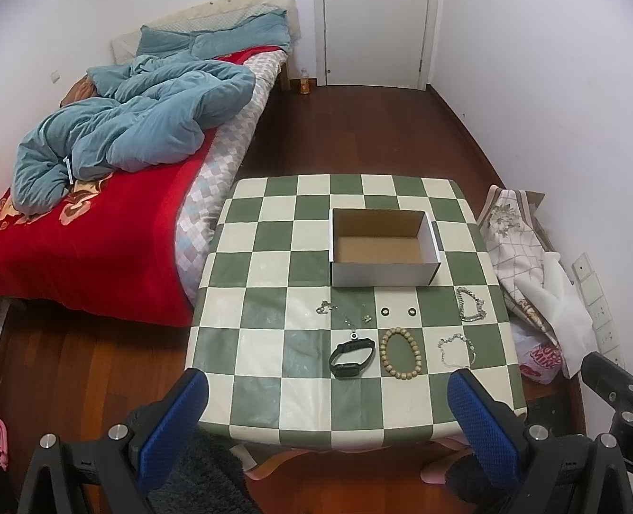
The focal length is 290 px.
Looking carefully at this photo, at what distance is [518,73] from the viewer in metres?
0.93

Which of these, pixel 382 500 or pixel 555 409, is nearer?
pixel 382 500

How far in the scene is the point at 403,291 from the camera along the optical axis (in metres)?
0.50

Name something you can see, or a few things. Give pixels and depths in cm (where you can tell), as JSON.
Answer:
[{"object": "thin silver bracelet", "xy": [458, 351]}, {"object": "black wristband", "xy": [353, 358], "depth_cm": 43.2}, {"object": "bed", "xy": [87, 229], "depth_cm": 59.0}, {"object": "thick silver chain", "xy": [471, 305]}, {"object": "thin necklace", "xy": [343, 314]}, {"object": "green-and-cream checkered table", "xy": [277, 390], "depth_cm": 40.5}]

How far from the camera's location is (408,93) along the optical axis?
215.8 centimetres

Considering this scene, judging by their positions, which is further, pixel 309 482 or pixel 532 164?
pixel 532 164

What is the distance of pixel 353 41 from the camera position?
6.190 feet

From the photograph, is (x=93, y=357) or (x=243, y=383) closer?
(x=243, y=383)

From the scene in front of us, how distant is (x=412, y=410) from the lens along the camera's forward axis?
373 mm

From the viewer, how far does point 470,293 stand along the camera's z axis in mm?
486

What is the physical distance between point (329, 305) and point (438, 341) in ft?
0.64

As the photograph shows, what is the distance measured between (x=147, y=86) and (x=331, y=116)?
124.5cm

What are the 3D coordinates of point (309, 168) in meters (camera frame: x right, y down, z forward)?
(-0.039, -0.465, 1.475)

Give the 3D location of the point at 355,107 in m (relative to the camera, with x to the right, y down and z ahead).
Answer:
(0.279, -1.116, 1.939)

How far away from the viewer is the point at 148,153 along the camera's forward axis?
0.65 meters

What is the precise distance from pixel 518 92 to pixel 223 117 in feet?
4.28

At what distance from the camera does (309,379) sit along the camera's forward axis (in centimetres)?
41.5

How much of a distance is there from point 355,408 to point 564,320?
0.69 m
